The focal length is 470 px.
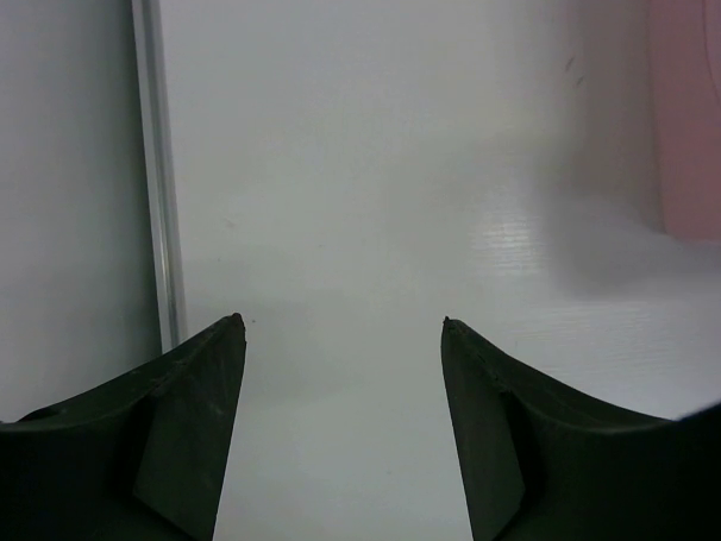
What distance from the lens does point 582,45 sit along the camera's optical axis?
380 millimetres

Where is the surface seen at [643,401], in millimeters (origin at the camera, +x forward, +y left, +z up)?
(380, -234, -108)

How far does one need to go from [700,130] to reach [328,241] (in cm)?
27.5

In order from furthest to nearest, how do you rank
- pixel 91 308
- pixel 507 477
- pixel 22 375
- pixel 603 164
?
pixel 91 308, pixel 603 164, pixel 22 375, pixel 507 477

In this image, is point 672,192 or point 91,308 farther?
point 91,308

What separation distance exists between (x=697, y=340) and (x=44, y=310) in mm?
526

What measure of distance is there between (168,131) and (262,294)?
0.552 ft

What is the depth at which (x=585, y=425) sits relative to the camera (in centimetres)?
6.2

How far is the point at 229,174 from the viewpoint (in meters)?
0.411

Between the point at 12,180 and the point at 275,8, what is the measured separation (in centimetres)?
25.1

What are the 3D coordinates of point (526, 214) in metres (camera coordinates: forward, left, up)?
(0.387, -0.139, 0.047)

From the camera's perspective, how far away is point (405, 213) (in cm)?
39.7

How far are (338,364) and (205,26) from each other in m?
0.319

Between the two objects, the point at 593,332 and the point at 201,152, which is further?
the point at 201,152

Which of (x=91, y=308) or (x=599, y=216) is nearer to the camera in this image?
(x=599, y=216)

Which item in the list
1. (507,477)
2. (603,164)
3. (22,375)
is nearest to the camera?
(507,477)

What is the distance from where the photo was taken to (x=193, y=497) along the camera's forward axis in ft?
0.337

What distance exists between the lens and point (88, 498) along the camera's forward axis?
0.064m

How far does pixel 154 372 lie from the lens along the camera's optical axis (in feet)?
0.317

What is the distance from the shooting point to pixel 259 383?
0.415m

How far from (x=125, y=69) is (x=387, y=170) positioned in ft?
0.862

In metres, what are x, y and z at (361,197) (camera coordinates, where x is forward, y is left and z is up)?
(0.400, 0.000, 0.062)

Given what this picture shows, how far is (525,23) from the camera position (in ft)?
1.259
